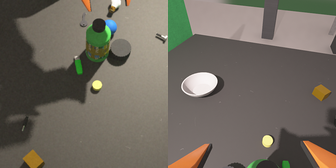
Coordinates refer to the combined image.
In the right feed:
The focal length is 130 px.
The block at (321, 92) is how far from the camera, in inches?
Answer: Roughly 16 inches.
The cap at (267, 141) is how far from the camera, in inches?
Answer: Roughly 12 inches.
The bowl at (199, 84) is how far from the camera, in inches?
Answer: Roughly 17 inches.
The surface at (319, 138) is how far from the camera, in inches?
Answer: Roughly 13 inches.
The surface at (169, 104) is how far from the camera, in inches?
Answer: Roughly 15 inches.
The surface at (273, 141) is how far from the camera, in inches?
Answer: Roughly 12 inches.
